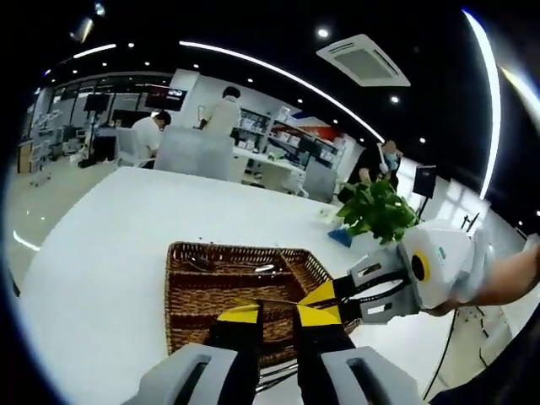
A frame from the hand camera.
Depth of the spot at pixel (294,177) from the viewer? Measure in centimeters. 266.2 cm
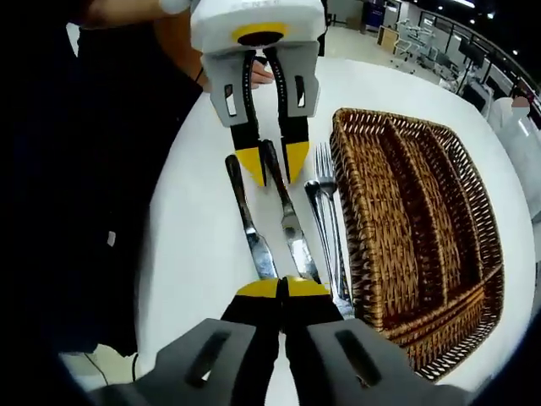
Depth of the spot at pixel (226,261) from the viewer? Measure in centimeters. 17.3 cm
